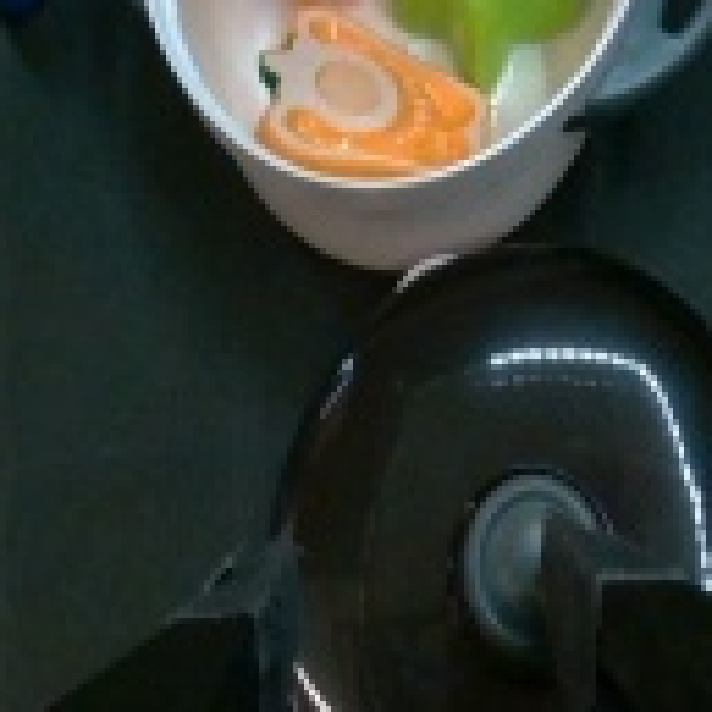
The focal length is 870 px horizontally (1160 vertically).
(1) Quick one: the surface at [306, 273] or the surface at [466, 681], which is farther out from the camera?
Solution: surface at [306, 273]
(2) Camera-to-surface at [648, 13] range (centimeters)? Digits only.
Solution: 19.9
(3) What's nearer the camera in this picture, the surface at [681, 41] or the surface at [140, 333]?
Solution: surface at [681, 41]
